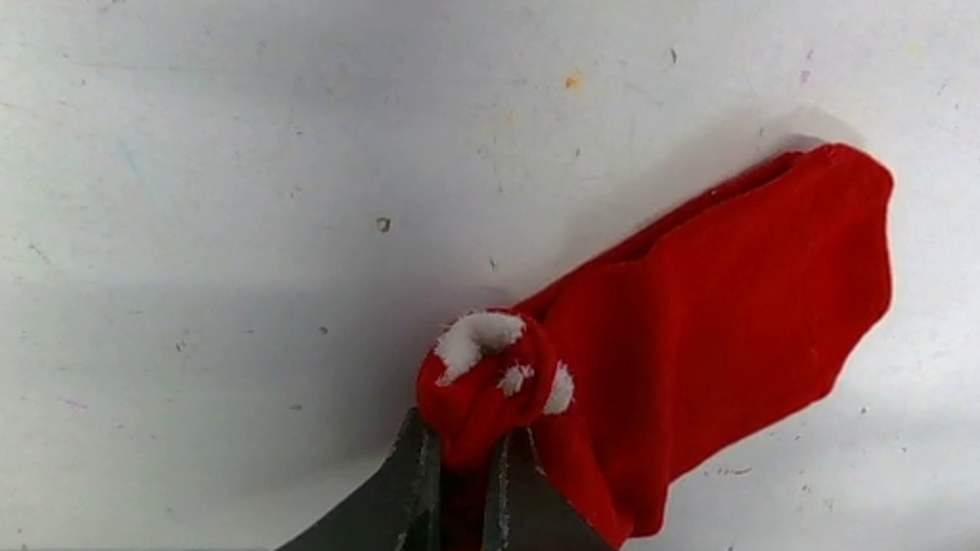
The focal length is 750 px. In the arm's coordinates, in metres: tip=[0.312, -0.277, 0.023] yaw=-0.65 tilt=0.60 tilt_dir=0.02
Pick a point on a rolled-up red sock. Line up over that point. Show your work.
Rolled-up red sock: pixel (722, 320)
Where the gripper would land: (449, 393)
Error right in the picture ≈ 0.065 m
Error up in the picture ≈ 0.007 m
Picture right, in the arm's axes = (cos(yaw), sin(yaw)) = (cos(-0.65), sin(-0.65)) = (0.796, -0.605)
Picture up, in the arm's axes = (-sin(yaw), cos(yaw)) = (0.605, 0.796)
Move = error right * picture right + error up * picture up = 0.065 * (0.796, -0.605) + 0.007 * (0.605, 0.796) = (0.056, -0.034) m
Goal = tip + move = (0.312, -0.277) + (0.056, -0.034) = (0.368, -0.311) m
Length of the move = sqrt(0.056^2 + (-0.034)^2) = 0.066 m
Lined up to begin with (within 0.02 m)? 0.066 >= 0.02, so no
